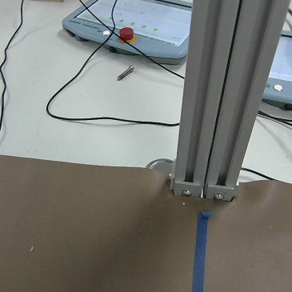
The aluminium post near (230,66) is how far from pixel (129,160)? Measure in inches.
Roughly 12.8 inches
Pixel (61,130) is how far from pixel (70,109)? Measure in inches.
Roughly 2.1 inches
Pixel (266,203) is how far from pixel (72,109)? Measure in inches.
Roughly 15.4 inches
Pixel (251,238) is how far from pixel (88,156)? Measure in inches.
Roughly 11.8 inches
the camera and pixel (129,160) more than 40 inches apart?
No
